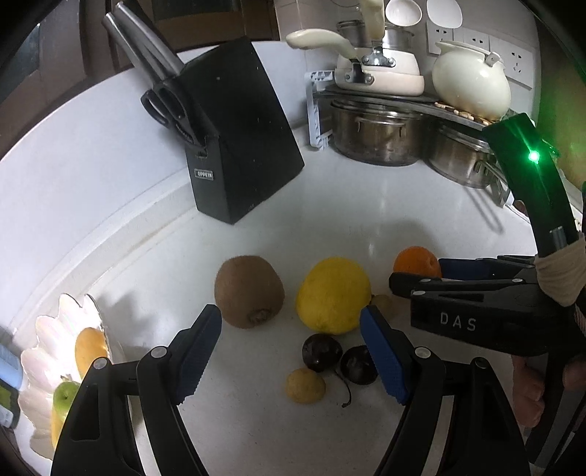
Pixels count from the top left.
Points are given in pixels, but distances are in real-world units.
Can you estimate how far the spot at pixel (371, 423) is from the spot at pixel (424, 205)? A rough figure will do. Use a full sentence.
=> Measured in 3D, the distance from the spot at pixel (424, 205) to the spot at pixel (371, 423) is 28 centimeters.
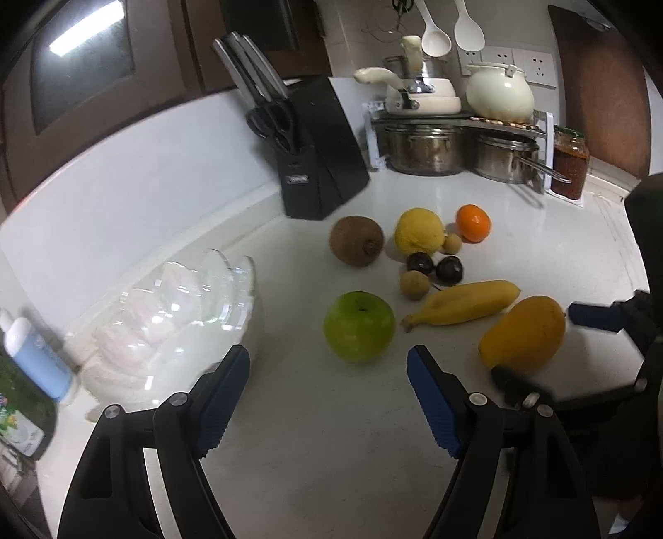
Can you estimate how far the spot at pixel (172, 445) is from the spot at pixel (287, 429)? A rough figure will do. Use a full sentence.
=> Measured in 3D, the distance from the spot at pixel (287, 429) to the spot at pixel (172, 445) is 12 centimeters.
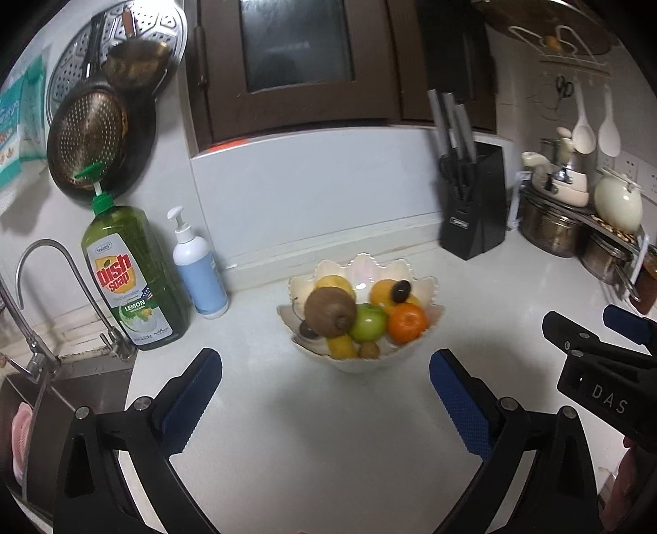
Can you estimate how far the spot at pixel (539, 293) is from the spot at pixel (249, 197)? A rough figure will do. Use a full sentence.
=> Measured in 3D, the distance from the spot at pixel (249, 197) to the spot at pixel (539, 293) is 54 centimeters.
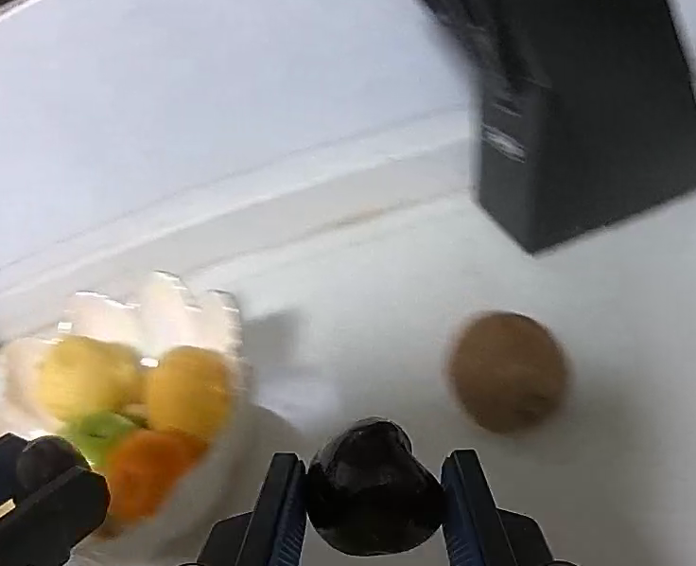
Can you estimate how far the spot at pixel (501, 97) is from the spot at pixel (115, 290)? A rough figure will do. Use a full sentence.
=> Measured in 3D, the distance from the spot at pixel (115, 290) to the spot at pixel (501, 97) is 33 centimeters.
